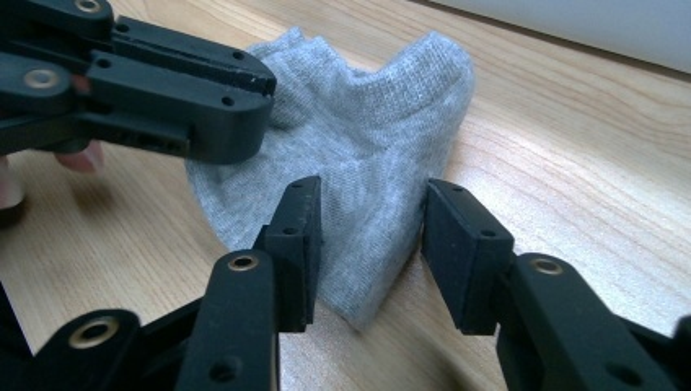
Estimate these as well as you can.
pixel 225,171 depth from viewpoint (meters)	0.10
depth to the grey sock at pixel 359,153 (meters)	0.10
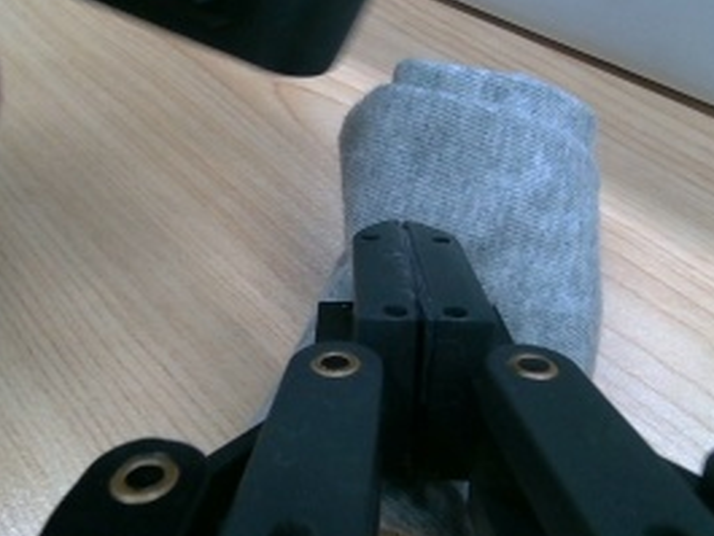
pixel 650,219 depth from viewpoint (meters)	0.14
depth to the rolled grey cloth at pixel 475,184 (meters)	0.09
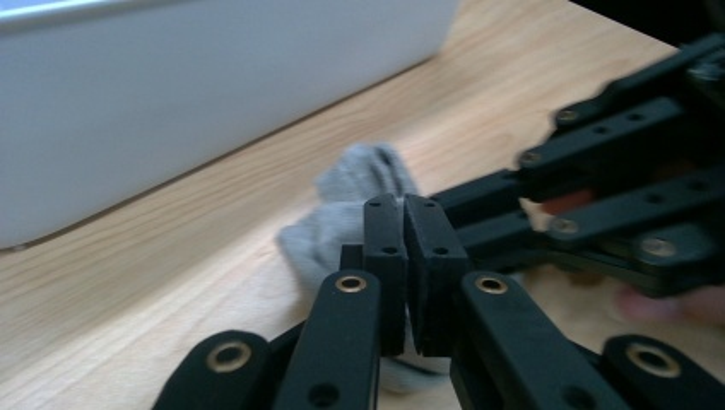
pixel 599,19 depth from viewpoint (meters)	0.39
depth to the sock at pixel 365,180 (meters)	0.13
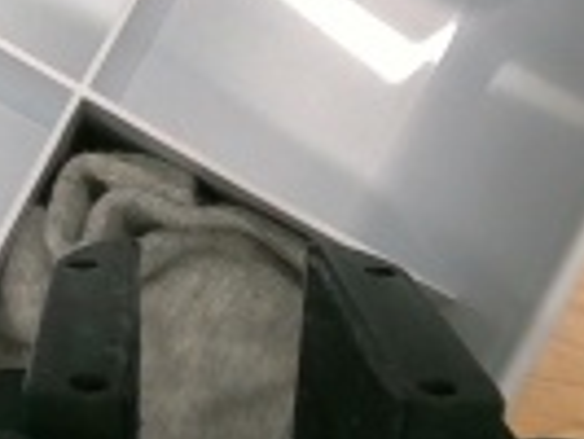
pixel 375,287 depth from viewpoint (meters)	0.09
depth to pixel 296,169 (meters)	0.19
